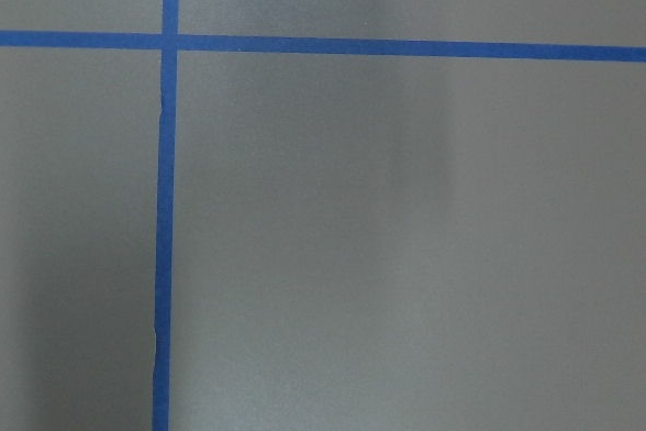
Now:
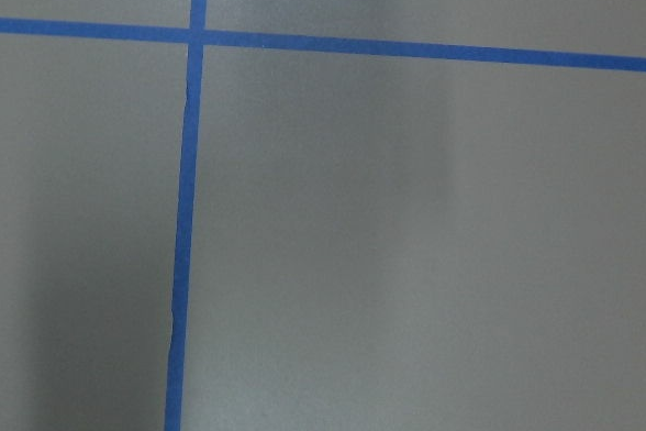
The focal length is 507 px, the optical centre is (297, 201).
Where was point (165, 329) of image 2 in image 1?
[148, 347]
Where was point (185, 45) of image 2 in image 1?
[158, 51]
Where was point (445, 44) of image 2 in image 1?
[429, 40]
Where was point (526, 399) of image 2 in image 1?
[524, 405]
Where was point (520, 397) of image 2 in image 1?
[517, 403]
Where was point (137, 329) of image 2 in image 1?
[120, 348]
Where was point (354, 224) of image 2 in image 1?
[340, 231]
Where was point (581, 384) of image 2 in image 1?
[580, 387]
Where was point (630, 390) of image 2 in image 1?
[631, 392]
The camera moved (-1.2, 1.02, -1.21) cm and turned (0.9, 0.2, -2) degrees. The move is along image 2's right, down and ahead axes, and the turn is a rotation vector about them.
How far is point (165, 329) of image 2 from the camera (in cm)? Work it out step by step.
In image 1: (148, 347)
Lens distortion: small
Corrected for the turn = (148, 347) rotated by (-0.9, -0.2, 2) degrees = (140, 350)
Parallax in x = 140 - 165 = -25 px
Pixels from centre = 140 - 297 = -157 px
Depth = (focal length · move right - pixels from centre · move ahead) / parallax = (507 · (-1.2) - (-157) · (-1.21)) / (-25) = (-608.4 - 189.97) / (-25) = -798.37 / (-25) = 31.9 cm
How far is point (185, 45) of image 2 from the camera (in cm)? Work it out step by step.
In image 1: (158, 51)
Lens distortion: small
Corrected for the turn = (158, 51) rotated by (-0.9, -0.2, 2) degrees = (162, 55)
Parallax in x = 162 - 185 = -23 px
Pixels from centre = 162 - 297 = -135 px
Depth = (focal length · move right - pixels from centre · move ahead) / parallax = (507 · (-1.2) - (-135) · (-1.21)) / (-23) = (-608.4 - 163.35) / (-23) = -771.75 / (-23) = 33.6 cm
